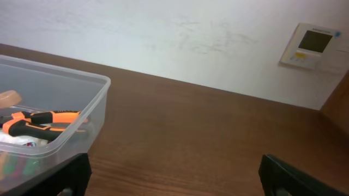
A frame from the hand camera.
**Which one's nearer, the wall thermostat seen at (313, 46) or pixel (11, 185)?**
pixel (11, 185)

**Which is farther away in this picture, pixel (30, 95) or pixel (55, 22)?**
pixel (55, 22)

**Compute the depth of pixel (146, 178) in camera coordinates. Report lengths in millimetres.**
274

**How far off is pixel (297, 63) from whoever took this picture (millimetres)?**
564

